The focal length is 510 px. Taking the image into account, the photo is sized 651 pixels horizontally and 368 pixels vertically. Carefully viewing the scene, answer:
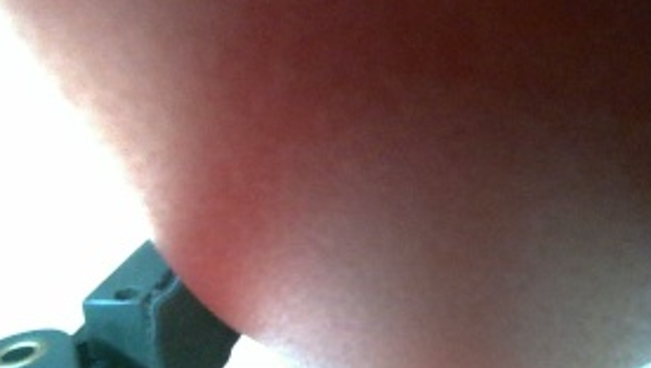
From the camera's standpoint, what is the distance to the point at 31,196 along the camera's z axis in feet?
0.738

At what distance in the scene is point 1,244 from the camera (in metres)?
0.211

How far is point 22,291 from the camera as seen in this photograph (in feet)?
0.643

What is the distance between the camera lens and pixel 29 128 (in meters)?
0.252

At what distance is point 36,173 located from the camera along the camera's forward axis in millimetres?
233

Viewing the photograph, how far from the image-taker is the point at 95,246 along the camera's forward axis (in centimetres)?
20.5

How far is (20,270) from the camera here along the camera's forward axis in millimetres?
202

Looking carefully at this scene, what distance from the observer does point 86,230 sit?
21.1 cm

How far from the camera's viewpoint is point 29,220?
0.711 ft
